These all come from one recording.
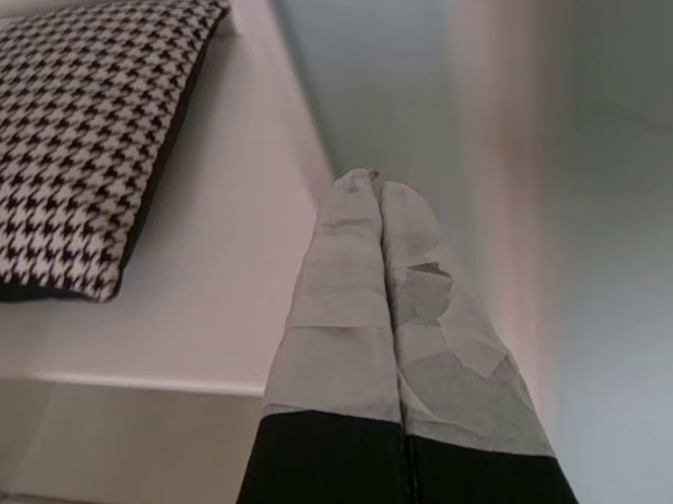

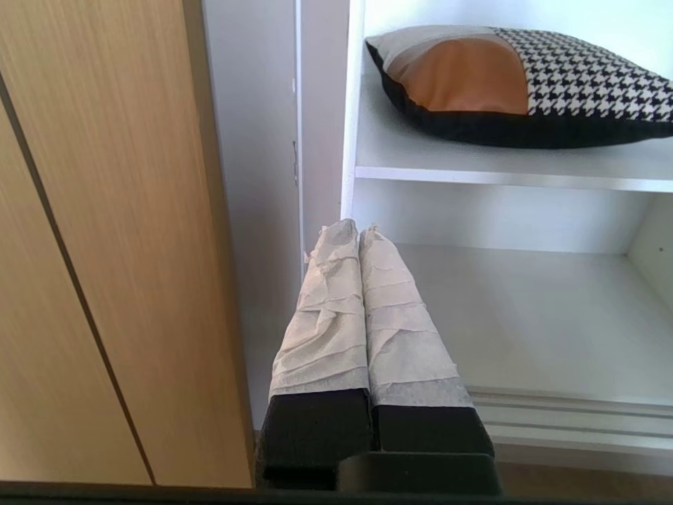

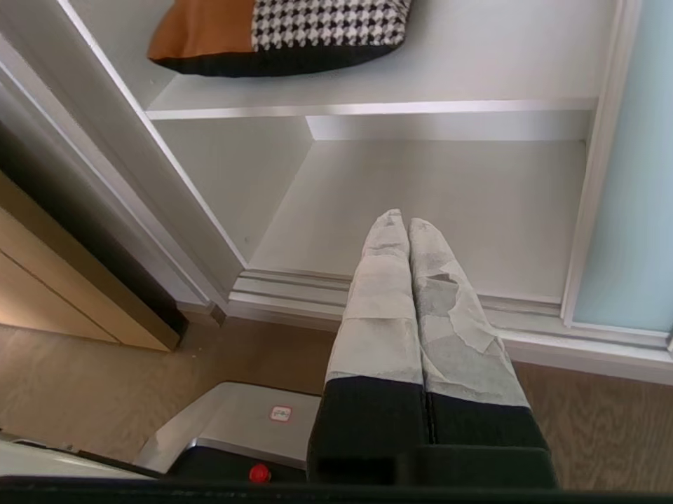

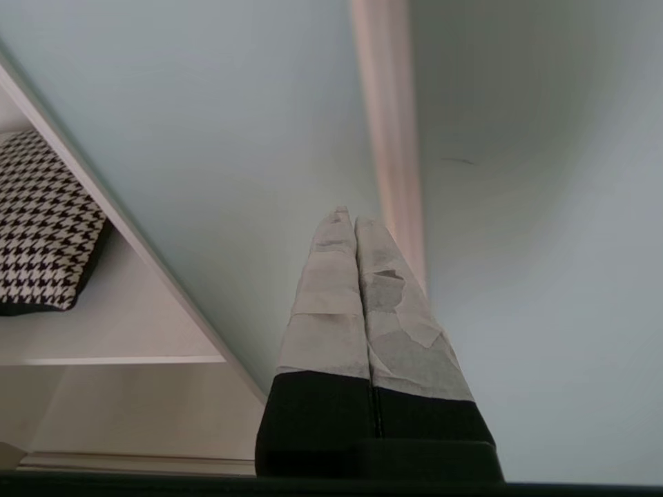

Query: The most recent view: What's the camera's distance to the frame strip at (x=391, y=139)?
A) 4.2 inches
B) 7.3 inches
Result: B) 7.3 inches
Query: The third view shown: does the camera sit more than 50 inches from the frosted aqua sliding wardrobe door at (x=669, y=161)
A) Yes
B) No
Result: B) No
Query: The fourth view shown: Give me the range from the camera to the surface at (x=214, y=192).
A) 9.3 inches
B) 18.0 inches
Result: A) 9.3 inches
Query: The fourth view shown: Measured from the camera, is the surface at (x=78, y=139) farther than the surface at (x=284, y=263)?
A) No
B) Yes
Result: A) No
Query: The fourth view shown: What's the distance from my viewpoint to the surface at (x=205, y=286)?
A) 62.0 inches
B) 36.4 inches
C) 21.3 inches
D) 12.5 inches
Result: D) 12.5 inches
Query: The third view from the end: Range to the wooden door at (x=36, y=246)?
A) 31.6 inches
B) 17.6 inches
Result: B) 17.6 inches
